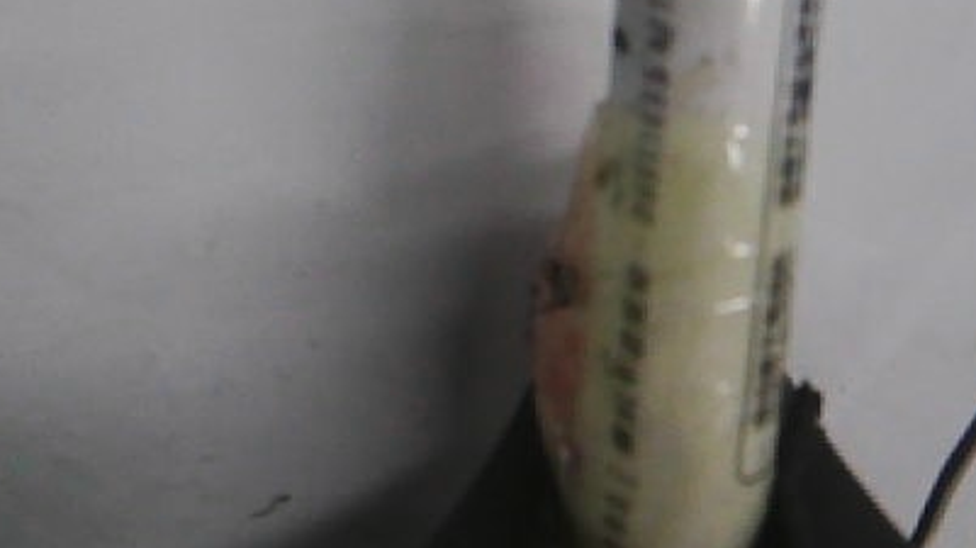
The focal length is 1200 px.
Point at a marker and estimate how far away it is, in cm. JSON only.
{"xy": [711, 140], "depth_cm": 7.8}
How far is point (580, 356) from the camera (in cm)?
8.6
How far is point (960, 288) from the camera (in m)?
0.141
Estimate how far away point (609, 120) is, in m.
0.082
